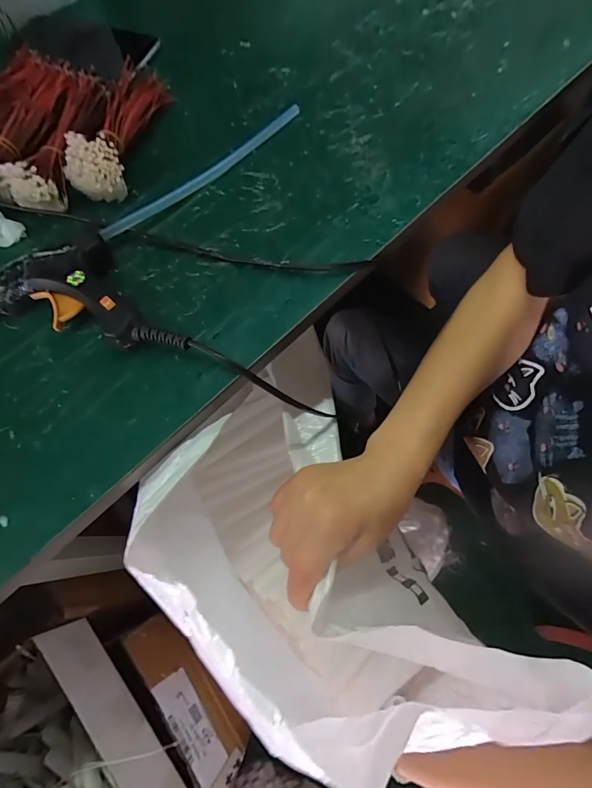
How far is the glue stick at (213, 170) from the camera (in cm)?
31.2
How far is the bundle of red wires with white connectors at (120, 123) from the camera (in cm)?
31.6
